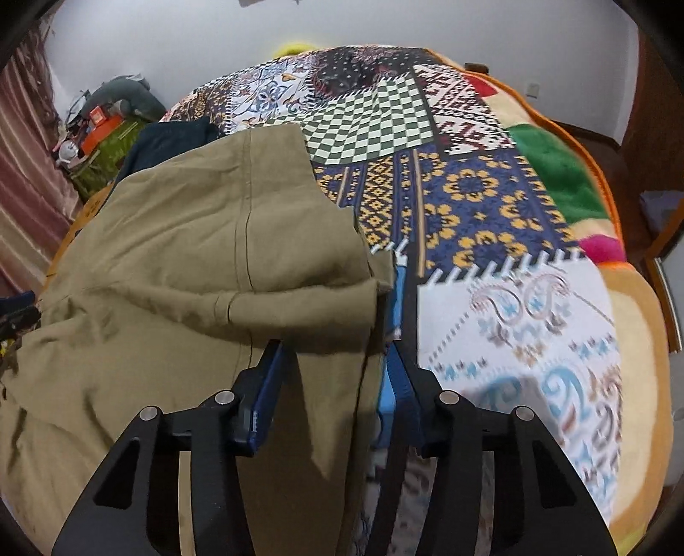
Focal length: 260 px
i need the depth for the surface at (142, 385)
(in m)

0.111 meters.

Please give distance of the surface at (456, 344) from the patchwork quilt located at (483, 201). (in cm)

10.5 centimeters.

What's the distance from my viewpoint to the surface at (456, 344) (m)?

0.107 meters.

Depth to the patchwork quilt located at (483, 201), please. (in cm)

15.2 centimeters.

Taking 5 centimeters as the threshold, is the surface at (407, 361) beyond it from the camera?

Yes.

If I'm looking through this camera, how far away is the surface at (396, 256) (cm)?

16.4 centimeters.

